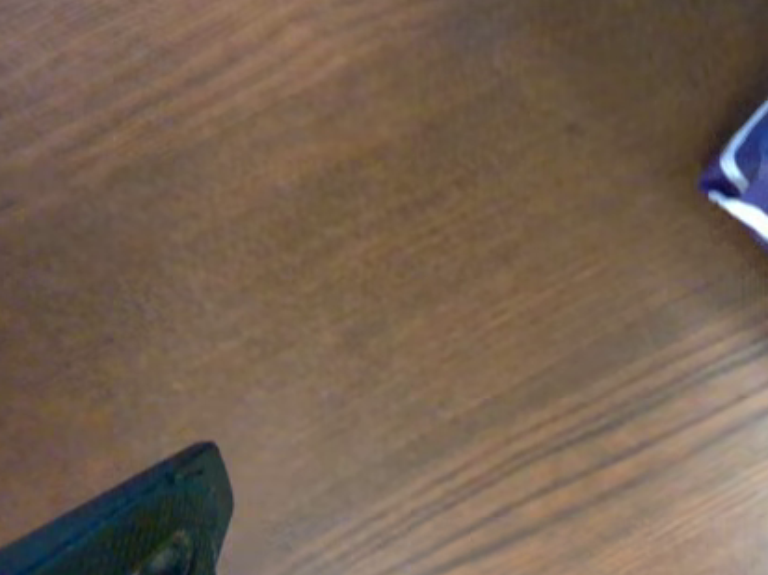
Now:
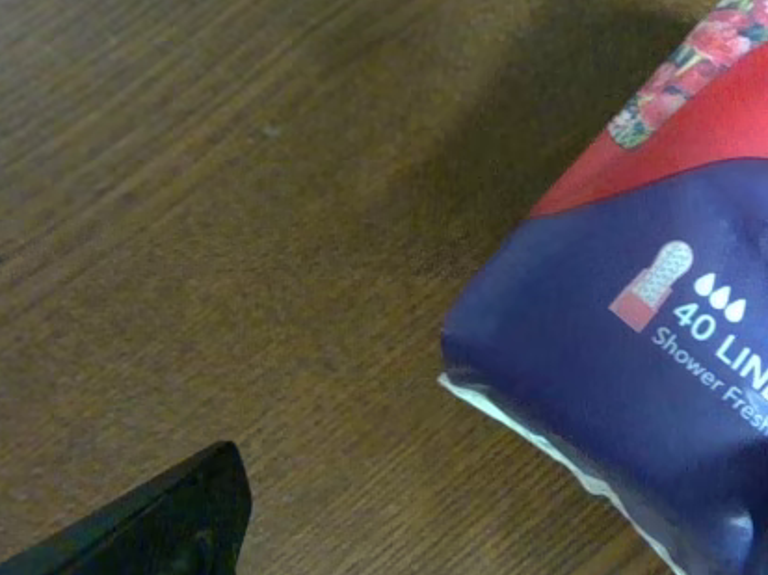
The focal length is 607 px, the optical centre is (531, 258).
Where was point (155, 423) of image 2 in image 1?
[559, 89]
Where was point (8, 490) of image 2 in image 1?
[448, 111]
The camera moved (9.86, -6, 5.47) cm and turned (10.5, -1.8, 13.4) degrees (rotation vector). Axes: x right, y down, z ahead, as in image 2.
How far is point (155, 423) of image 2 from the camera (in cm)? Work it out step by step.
Match in image 1: (559, 89)
Lens distortion: small
Corrected for the turn = (559, 89) rotated by (-10.5, 1.8, -13.4) degrees = (551, 199)
Disparity in x = 551 - 155 = 396 px
Pixels from centre = 551 - 531 = 20 px
Depth = (focal length * move right - pixels from centre * move ahead) / disparity = (607 * 9.86 - 20 * 5.47) / 396 = (5985.02 - 109.4) / 396 = 5875.62 / 396 = 14.8 cm
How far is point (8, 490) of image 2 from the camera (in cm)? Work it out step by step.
Match in image 1: (448, 111)
Lens distortion: small
Corrected for the turn = (448, 111) rotated by (-10.5, 1.8, -13.4) degrees = (451, 245)
Disparity in x = 451 - 8 = 443 px
Pixels from centre = 451 - 531 = -80 px
Depth = (focal length * move right - pixels from centre * move ahead) / disparity = (607 * 9.86 - (-80) * 5.47) / 443 = (5985.02 - (-437.6)) / 443 = 6422.62 / 443 = 14.5 cm
